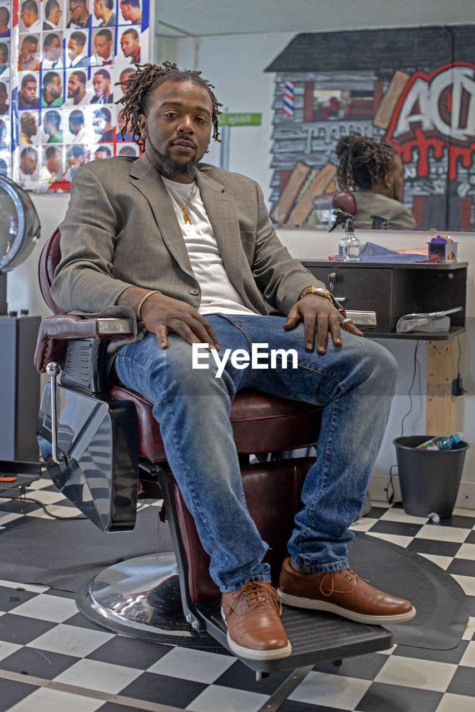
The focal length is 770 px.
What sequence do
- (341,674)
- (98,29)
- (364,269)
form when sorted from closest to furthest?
(341,674), (364,269), (98,29)

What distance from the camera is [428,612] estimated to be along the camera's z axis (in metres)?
2.14

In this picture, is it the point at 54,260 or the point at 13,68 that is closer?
the point at 54,260

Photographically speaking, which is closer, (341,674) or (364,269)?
(341,674)

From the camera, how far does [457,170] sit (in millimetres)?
3096

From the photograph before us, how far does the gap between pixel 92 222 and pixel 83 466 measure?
2.21 feet

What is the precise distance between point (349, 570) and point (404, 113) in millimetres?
2031

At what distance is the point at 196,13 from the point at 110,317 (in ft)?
6.73

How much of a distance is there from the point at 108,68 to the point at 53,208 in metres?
0.69

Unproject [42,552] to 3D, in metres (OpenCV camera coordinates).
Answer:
(-0.65, 0.66, 2.57)

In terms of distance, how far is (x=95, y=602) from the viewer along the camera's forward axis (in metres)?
2.17

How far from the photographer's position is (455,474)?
9.86 ft

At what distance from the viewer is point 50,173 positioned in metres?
3.63

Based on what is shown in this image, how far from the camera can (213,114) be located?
257 cm

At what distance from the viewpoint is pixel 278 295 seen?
7.63ft

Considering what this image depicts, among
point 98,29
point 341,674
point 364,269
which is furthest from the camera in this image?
point 98,29

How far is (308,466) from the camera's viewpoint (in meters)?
2.01

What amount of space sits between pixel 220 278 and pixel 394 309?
0.88 m

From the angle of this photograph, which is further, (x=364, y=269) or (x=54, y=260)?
(x=364, y=269)

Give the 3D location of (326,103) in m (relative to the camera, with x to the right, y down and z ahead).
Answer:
(0.37, -1.06, 3.22)

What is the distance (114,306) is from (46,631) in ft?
2.90

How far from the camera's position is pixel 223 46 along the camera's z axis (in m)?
3.34

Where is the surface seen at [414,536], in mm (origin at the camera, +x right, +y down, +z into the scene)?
(649, 661, 2811)
